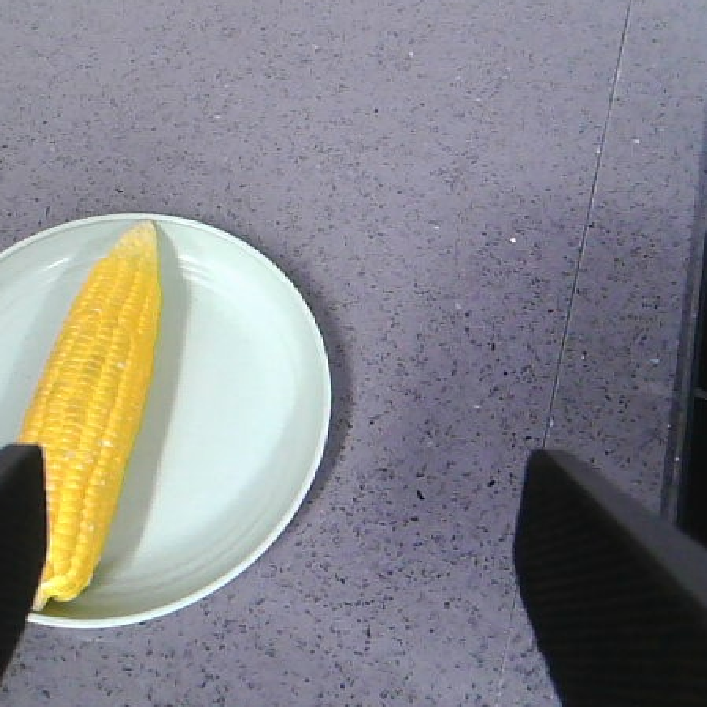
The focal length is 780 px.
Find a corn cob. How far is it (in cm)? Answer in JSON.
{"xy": [85, 413], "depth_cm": 32.3}
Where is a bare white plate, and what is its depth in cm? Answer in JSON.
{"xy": [229, 451], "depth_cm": 36.0}
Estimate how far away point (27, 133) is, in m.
0.463
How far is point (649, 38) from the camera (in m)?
0.497
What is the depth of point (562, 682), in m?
0.107
